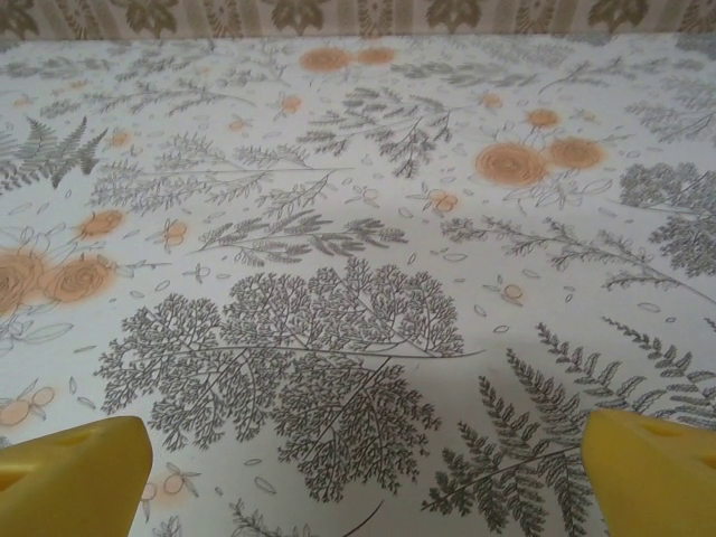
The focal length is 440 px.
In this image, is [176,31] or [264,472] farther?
[176,31]

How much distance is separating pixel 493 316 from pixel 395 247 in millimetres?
59

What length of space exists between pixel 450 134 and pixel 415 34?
183 mm

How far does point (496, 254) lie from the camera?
0.214m

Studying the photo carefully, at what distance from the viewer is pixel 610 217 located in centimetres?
22.7

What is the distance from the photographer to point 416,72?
1.078ft

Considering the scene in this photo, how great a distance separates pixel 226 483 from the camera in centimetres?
15.4

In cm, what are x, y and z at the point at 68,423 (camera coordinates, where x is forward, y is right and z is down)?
(17.0, -11.5, 6.1)

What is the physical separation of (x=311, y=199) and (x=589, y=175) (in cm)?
15.9

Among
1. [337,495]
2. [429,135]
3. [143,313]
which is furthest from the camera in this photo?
[429,135]

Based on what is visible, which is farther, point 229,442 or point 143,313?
point 143,313

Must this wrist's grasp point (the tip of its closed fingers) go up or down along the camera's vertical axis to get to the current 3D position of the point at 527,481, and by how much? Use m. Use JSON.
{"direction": "down", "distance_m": 0.038}

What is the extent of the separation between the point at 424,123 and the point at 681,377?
19.9 centimetres

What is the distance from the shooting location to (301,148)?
10.82 inches

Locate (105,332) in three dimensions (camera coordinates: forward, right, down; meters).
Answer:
(0.196, -0.116, 0.029)

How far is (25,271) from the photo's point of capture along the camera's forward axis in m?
0.221

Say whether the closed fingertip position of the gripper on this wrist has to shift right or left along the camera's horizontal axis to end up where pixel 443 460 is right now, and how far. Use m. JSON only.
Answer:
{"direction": "right", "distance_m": 0.028}

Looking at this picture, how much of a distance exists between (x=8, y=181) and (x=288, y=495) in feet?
0.857

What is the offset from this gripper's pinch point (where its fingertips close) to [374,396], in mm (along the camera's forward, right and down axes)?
(79, 4, 15)

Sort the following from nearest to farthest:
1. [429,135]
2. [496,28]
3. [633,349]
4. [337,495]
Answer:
[337,495] < [633,349] < [429,135] < [496,28]

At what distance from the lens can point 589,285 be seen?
0.200 meters

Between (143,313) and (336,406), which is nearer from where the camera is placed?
(336,406)

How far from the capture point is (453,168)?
257 mm

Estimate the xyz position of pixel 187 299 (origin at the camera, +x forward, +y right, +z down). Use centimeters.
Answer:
(20.6, -8.2, 1.5)

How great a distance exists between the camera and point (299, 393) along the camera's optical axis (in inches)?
6.86

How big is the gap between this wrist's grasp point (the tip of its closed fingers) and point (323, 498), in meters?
0.073

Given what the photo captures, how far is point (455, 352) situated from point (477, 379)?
1.4 centimetres
